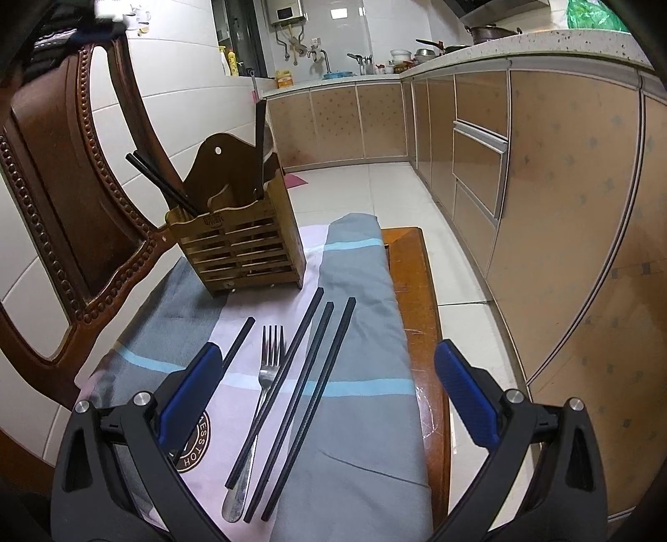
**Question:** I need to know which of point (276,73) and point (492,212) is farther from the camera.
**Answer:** point (276,73)

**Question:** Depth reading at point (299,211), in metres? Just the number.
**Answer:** 1.546

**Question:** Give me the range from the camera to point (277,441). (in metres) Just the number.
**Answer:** 0.172

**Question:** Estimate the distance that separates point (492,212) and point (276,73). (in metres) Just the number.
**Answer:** 2.521

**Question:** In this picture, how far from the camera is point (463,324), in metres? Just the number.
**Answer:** 0.725

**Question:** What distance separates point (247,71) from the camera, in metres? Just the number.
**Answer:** 1.502

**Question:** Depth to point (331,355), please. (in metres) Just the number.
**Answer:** 0.233

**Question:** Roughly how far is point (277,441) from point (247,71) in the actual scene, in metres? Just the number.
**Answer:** 2.262

